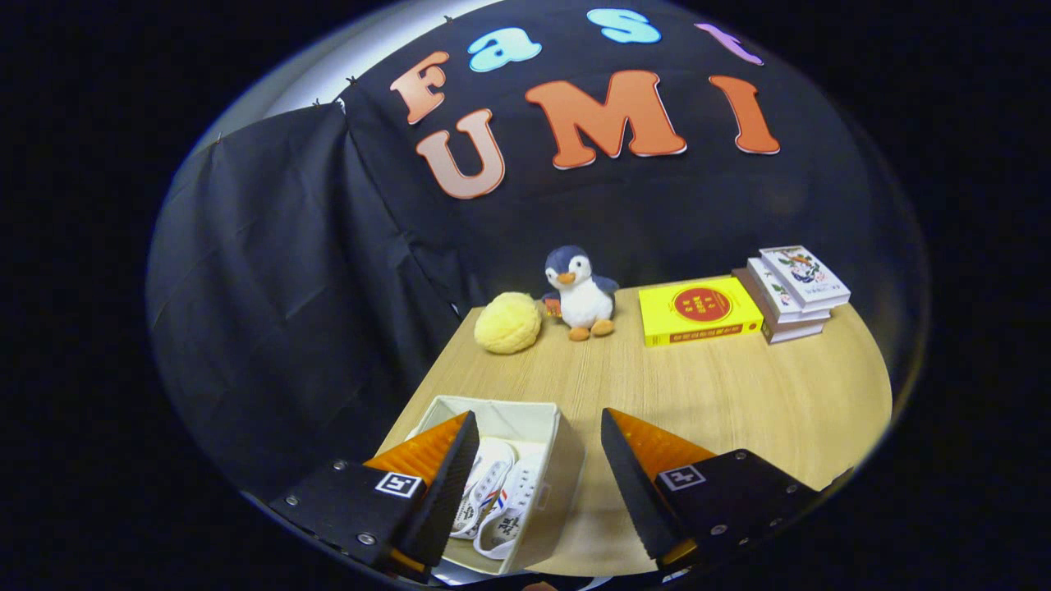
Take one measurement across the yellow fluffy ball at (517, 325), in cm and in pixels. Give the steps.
Actual size ≈ 14.3 cm
Edge pixels: (480, 315), (540, 332)
Size in the image = √((540 - 480)² + (332 - 315)²) = 62 px
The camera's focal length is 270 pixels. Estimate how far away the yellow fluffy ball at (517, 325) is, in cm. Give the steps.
Distance from the camera = focal length · actual size / size in the image = 270 · 14.3 / 62 = 62.3 cm
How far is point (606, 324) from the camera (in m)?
0.56
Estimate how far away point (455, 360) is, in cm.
67.9
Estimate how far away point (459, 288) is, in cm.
104.1
